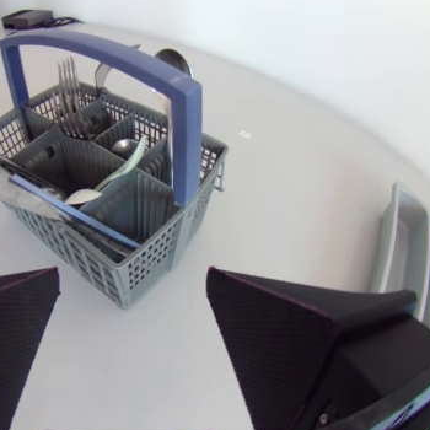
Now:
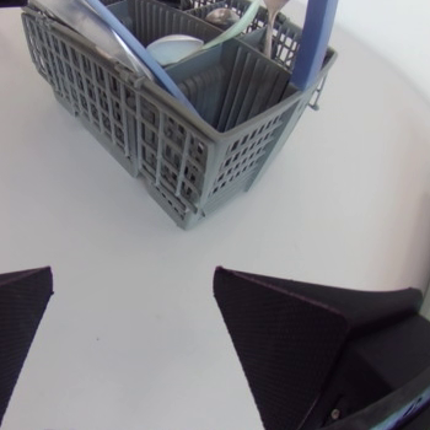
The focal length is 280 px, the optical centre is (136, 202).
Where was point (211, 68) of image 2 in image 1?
[121, 190]
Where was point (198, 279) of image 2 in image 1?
[137, 344]
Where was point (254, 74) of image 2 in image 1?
[152, 192]
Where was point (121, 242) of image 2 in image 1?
[75, 322]
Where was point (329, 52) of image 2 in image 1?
[224, 150]
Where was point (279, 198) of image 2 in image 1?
[201, 271]
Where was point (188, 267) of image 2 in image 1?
[128, 336]
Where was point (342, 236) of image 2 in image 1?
hidden
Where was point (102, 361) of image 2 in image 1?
[73, 410]
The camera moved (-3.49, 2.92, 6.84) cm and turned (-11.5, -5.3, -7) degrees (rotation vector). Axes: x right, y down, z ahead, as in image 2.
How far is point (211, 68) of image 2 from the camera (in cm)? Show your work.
Match in image 1: (121, 190)
Lens distortion: too large to triangulate
Estimated depth ≈ 15.9 cm
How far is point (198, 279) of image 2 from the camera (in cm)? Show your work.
Match in image 1: (137, 344)
Lens distortion: too large to triangulate
Estimated depth ≈ 19.7 cm
